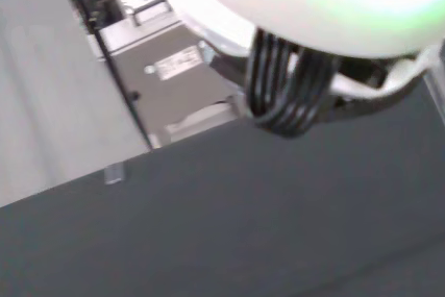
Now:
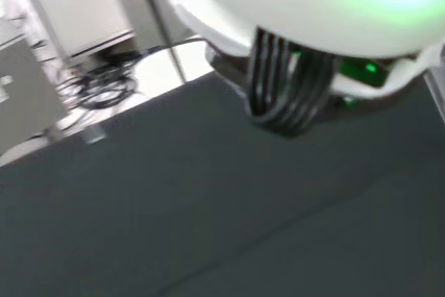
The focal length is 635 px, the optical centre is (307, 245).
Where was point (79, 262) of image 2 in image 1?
[306, 220]
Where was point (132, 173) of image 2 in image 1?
[355, 137]
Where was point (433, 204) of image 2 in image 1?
out of view
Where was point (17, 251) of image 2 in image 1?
[245, 203]
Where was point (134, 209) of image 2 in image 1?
[359, 174]
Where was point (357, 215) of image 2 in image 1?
out of view
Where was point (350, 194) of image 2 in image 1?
out of view
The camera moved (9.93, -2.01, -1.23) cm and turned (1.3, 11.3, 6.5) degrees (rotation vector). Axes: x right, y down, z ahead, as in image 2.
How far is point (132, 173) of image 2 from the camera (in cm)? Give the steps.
Same point in image 1: (355, 137)
Lens distortion: small
Corrected for the turn = (355, 137) rotated by (-1.3, -11.3, -6.5) degrees = (218, 154)
Parallax in x = 218 - 132 = 86 px
Pixels from centre = 218 - 307 = -89 px
Depth = (focal length * move right - pixels from centre * move ahead) / parallax = (635 * 9.93 - (-89) * (-1.23)) / 86 = (6305.55 - 109.47) / 86 = 6196.08 / 86 = 72.0 cm
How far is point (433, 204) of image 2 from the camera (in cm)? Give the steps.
Same point in image 1: out of view, so can't triangulate
Estimated depth ≈ 61.2 cm
